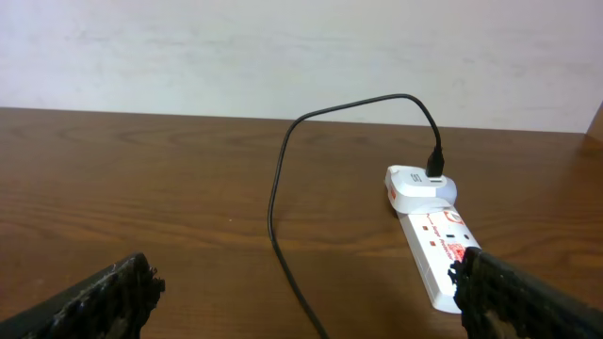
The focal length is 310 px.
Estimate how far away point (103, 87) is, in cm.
58.2
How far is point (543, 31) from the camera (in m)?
0.521
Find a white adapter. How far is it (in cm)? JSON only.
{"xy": [421, 196], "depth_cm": 32.6}
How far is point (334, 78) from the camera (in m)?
0.568
